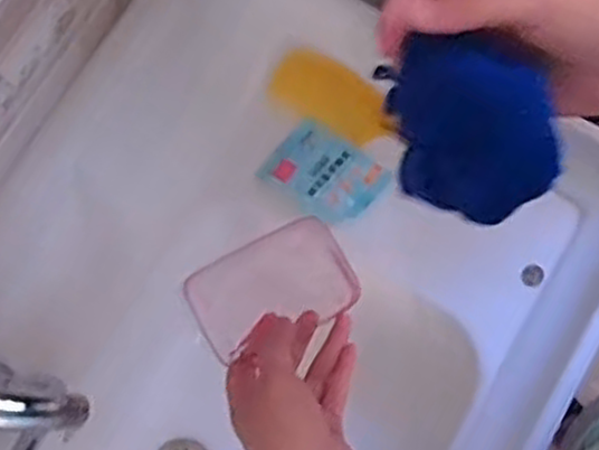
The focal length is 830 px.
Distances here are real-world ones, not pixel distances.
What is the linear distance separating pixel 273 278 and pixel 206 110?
238 millimetres

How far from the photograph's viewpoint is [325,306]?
2.041ft

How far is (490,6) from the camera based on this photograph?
14.36 inches

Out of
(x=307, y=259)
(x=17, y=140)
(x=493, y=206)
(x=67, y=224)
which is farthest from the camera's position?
(x=67, y=224)

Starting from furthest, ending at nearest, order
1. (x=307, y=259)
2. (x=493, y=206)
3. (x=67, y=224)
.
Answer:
(x=67, y=224) > (x=307, y=259) > (x=493, y=206)

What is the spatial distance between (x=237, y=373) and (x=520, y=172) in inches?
10.94

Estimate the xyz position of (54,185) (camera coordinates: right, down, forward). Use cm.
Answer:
(-21.5, -3.5, 75.6)

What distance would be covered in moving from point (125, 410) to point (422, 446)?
29.2cm

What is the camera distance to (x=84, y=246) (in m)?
0.78

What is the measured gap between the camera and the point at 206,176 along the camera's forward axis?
0.80 m

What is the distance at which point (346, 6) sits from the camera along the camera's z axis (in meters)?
0.74

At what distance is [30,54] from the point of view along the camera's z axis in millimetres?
635

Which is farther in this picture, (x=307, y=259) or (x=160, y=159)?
(x=160, y=159)

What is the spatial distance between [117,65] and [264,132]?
14.4 centimetres

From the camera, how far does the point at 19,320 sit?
0.76 meters

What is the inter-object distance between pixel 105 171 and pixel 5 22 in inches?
8.07

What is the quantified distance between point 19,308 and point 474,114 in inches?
20.22

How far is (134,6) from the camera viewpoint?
0.75 m

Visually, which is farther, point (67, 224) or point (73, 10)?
point (67, 224)

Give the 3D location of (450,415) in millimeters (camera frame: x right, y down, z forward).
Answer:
(153, 193, 825)

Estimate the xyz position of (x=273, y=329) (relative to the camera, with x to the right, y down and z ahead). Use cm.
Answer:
(-1.8, 7.3, 58.0)

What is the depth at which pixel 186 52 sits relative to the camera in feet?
2.52

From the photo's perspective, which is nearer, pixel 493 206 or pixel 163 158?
pixel 493 206
